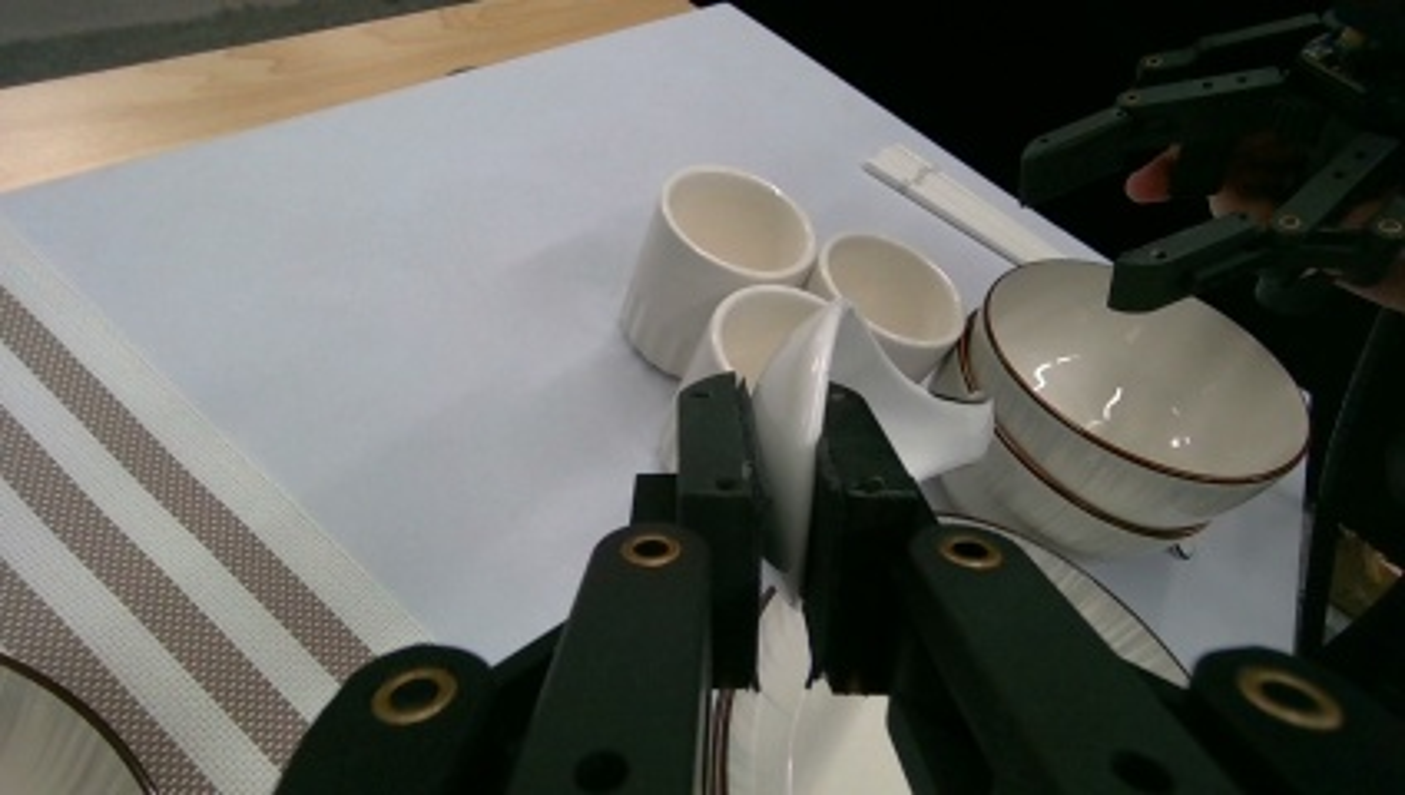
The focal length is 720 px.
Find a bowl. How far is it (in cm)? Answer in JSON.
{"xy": [1148, 402], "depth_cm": 29.8}
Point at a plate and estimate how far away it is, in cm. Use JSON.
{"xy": [803, 740], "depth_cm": 21.7}
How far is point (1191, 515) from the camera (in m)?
0.236
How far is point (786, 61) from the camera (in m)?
0.536
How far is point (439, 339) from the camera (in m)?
0.279
